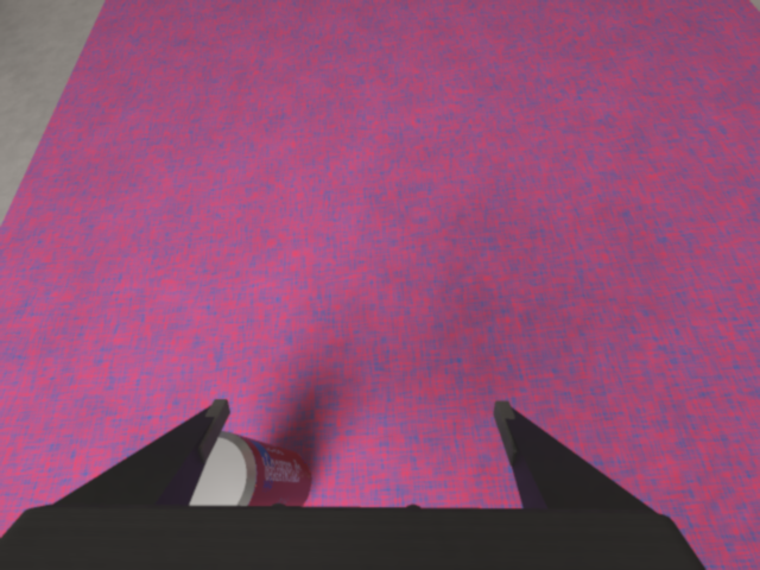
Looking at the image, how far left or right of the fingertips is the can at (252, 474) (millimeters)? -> Left: 63 millimeters
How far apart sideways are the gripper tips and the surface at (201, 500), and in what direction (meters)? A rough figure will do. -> Left: 0.09 meters
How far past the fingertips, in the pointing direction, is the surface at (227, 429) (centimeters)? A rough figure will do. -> 14 centimeters
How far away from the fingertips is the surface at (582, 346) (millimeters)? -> 283 millimeters
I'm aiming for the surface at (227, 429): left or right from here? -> Left
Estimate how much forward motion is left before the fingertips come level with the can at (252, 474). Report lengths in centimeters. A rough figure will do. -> 3 centimeters
